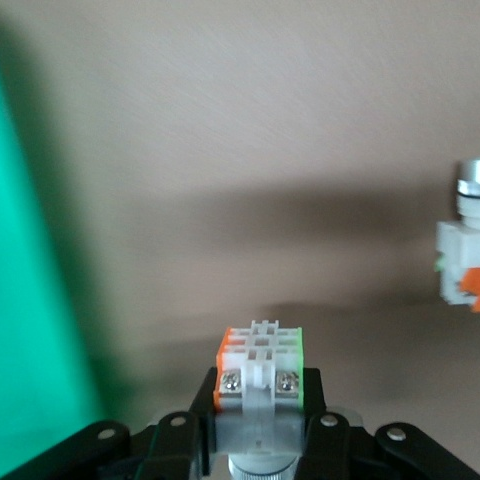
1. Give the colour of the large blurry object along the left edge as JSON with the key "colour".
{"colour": "green"}
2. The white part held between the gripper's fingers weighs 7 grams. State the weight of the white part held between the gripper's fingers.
7 grams
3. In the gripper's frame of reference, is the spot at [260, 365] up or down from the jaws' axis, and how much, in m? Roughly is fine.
Up 0.03 m.
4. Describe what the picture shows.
A black gripper at the bottom holds a small white part with orange and green sides above a plain greyish-beige surface, with a similar white and orange part at the right edge and a blurry green object on the left.
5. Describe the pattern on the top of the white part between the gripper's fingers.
It has a grid of small raised ribs and recesses.
